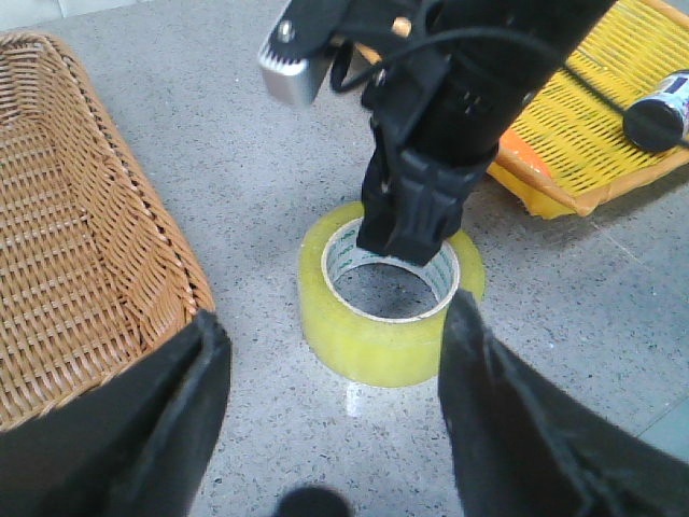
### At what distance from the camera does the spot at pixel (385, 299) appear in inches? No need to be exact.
The camera is 14 inches from the spot at pixel (385, 299).

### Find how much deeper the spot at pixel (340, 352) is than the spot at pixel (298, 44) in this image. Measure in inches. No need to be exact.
Just about 3 inches.

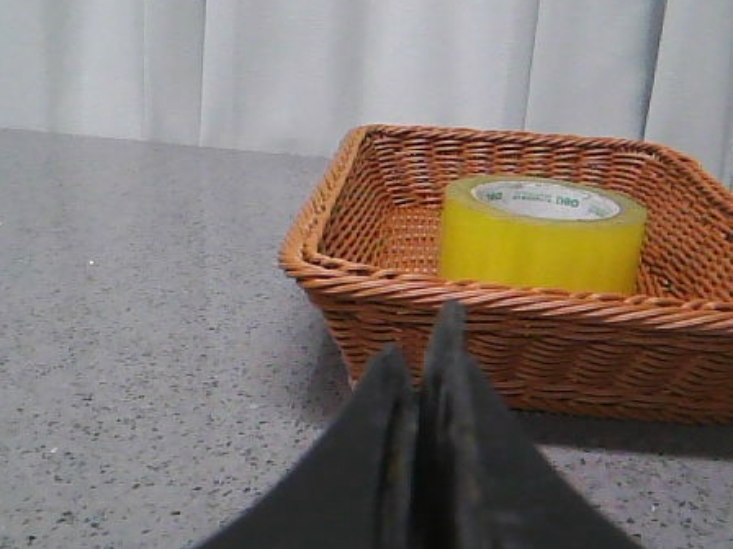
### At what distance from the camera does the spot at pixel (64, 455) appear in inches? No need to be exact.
The camera is 12 inches from the spot at pixel (64, 455).

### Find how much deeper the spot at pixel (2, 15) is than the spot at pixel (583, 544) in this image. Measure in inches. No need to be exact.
Just about 28 inches.

